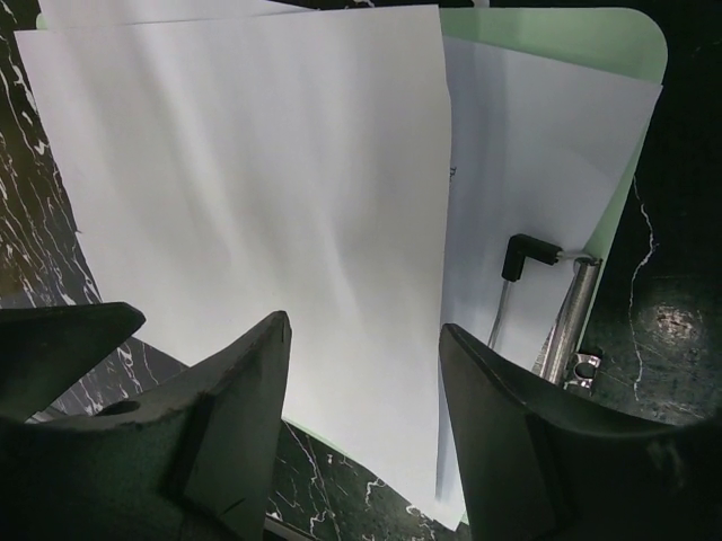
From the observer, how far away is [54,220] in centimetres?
34.5

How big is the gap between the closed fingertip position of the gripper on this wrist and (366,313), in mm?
49

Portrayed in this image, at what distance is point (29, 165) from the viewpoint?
330 millimetres

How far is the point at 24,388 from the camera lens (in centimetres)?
18.1

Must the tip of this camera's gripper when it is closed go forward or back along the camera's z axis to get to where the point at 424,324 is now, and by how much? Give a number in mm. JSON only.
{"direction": "forward", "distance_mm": 33}

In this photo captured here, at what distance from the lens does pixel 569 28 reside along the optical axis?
0.12 m

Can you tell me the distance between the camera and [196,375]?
96 millimetres

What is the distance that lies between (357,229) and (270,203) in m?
0.05

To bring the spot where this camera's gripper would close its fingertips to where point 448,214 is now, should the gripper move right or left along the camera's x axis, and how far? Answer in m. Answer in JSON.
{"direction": "right", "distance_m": 0.031}

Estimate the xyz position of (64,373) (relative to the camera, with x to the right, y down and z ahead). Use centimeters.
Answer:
(-12.8, 4.2, 18.6)

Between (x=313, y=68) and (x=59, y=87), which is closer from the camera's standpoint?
(x=313, y=68)

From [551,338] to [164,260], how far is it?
0.757ft

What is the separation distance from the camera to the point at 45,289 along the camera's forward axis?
42.1 cm

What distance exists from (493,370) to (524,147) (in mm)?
72

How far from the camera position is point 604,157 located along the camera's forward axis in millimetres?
122

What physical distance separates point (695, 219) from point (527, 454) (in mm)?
91

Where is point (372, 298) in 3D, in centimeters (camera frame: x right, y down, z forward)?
(0.3, 1.0, 19.2)

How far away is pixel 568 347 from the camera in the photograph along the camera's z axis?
5.99 inches

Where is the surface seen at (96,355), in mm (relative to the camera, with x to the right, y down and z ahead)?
(-116, 35, 188)

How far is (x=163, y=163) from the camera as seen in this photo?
0.778 feet

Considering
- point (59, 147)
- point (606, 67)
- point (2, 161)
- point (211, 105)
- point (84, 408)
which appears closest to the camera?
point (606, 67)

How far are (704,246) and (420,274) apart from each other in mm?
90

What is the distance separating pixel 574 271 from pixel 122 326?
177 mm

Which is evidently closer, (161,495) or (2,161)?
(161,495)

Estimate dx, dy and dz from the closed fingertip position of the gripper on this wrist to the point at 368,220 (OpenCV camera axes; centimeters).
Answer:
(0.3, -4.1, 2.7)

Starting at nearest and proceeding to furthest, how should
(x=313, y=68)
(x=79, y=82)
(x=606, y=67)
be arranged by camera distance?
(x=606, y=67) < (x=313, y=68) < (x=79, y=82)
